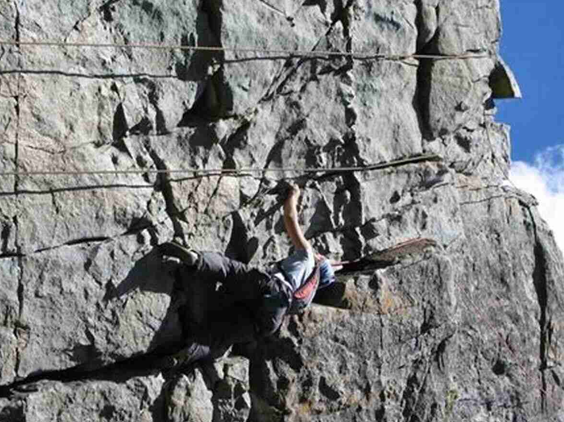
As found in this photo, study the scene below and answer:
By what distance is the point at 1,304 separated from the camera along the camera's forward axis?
8178 mm

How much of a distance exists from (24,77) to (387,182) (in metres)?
3.85

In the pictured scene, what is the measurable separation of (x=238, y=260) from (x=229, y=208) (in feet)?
1.63

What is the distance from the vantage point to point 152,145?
354 inches

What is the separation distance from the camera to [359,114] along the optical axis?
33.3 feet

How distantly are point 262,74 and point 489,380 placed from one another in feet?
13.7

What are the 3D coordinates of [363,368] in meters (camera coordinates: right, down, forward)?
(0.78, 1.51, 9.90)

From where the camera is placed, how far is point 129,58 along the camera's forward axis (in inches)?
347

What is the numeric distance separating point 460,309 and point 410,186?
1.41m

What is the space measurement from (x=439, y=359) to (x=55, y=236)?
4.24 metres

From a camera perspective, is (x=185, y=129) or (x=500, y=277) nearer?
(x=185, y=129)

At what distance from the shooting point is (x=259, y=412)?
9516 mm

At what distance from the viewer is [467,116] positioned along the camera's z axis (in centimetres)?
1122

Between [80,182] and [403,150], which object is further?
[403,150]

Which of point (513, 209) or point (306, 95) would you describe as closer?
point (306, 95)

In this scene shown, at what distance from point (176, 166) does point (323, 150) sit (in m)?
1.57

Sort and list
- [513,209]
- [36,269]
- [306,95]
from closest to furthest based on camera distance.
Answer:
1. [36,269]
2. [306,95]
3. [513,209]

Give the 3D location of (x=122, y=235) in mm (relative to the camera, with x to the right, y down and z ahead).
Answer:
(-1354, 206, 8790)

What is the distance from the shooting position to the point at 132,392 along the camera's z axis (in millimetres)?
8761

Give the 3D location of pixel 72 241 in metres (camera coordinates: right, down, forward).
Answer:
(-1.72, 0.25, 8.52)

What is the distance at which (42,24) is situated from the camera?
833cm

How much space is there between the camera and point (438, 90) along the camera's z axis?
35.6 ft

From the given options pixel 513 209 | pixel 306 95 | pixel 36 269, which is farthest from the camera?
pixel 513 209
